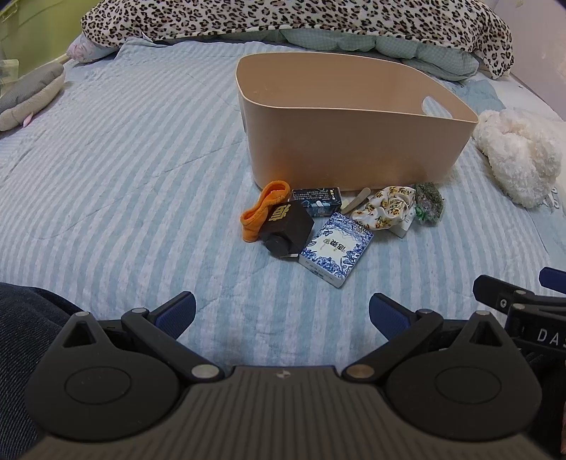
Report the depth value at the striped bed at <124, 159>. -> Roughly 31.9 centimetres from the viewpoint.
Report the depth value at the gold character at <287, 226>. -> Roughly 23.1 centimetres from the viewpoint.
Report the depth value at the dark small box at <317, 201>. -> Roughly 26.5 centimetres from the viewpoint.
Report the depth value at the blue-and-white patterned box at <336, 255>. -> Roughly 23.4 centimetres from the viewpoint.
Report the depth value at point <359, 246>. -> Roughly 24.1 centimetres from the viewpoint.
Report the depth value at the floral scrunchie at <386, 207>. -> Roughly 25.6 centimetres from the viewpoint.
